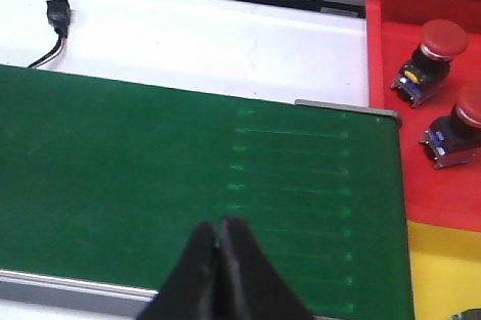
- If the image centre were the origin and the x-axis pointed left, would the red tray @ (x=473, y=195)'s x value be negative or positive?
A. negative B. positive
- A. negative
- If a spotlight crossed the photo starting at the right edge, would it light the yellow tray @ (x=462, y=269) before or after lighting the centre?
A. after B. before
- B. before
